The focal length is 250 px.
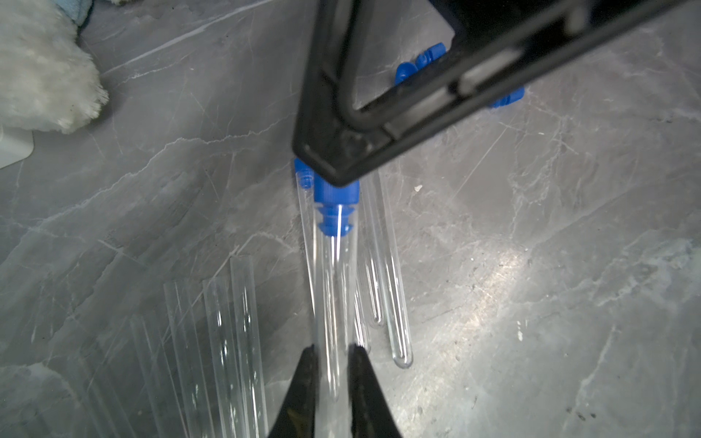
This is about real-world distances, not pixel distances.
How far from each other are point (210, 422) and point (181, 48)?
28.8 cm

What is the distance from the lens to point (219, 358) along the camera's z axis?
17.7cm

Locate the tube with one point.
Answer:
[333,288]

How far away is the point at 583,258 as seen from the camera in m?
0.17

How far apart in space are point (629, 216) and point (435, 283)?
14.2 centimetres

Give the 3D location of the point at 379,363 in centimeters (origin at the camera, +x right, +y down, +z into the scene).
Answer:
(2.5, 9.3, 16.9)

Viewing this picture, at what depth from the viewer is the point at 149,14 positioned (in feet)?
0.76

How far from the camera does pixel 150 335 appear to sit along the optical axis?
0.18 m

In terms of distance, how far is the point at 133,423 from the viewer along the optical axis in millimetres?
175

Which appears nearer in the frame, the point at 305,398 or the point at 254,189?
the point at 305,398

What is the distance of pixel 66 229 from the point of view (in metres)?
0.20

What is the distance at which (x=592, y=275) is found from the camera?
0.17 metres

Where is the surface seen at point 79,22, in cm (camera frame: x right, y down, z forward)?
(-24.6, -17.3, 22.8)

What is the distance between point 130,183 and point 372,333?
0.23 metres

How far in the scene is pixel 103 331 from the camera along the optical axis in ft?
0.61

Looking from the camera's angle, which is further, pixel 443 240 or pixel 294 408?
pixel 443 240

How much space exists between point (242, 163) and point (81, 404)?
20.5 cm
